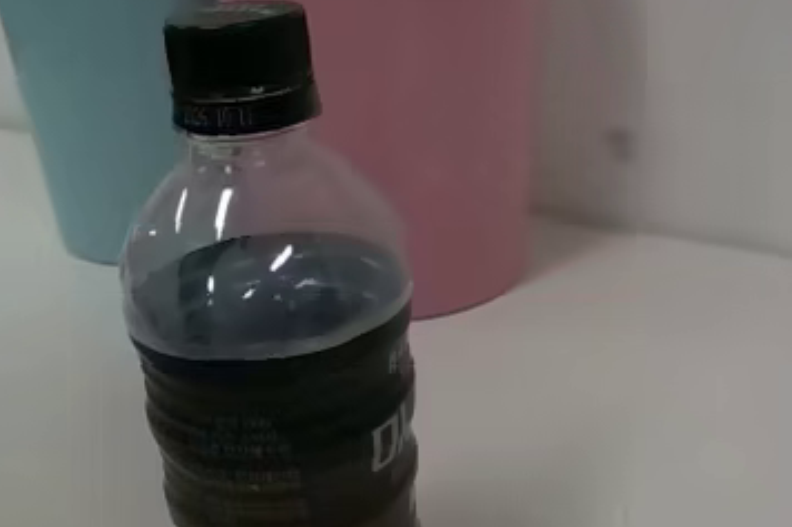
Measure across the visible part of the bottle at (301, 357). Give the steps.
Actual size ≈ 6.3 cm
Opposite edges: (140, 365), (411, 353)
Size in the image = √((411 − 140)² + (365 − 353)²) = 271 px
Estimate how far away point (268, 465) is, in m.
0.197
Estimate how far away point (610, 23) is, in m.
0.458
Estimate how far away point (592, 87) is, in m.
0.480
